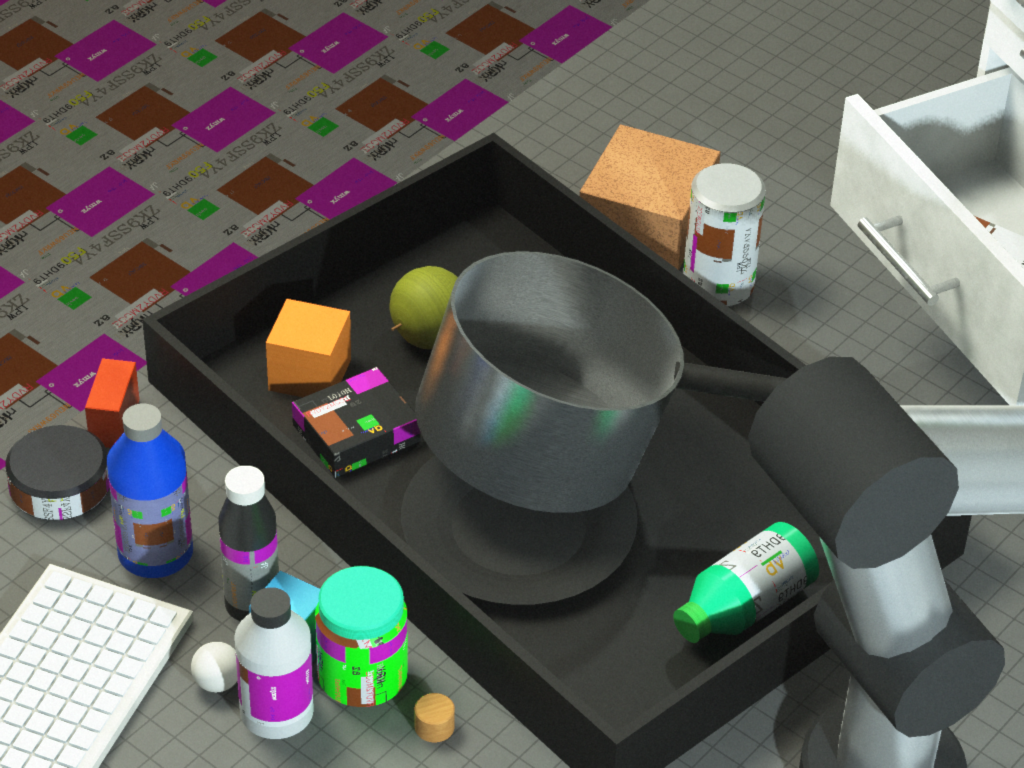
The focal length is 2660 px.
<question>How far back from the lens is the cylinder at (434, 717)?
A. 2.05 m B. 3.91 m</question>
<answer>A</answer>
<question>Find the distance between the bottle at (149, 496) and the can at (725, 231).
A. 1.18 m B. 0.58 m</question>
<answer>B</answer>
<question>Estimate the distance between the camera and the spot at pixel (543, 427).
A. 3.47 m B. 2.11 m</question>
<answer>B</answer>
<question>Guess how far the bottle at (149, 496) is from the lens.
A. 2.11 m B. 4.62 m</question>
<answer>A</answer>
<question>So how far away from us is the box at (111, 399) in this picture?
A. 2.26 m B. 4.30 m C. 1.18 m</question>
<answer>A</answer>
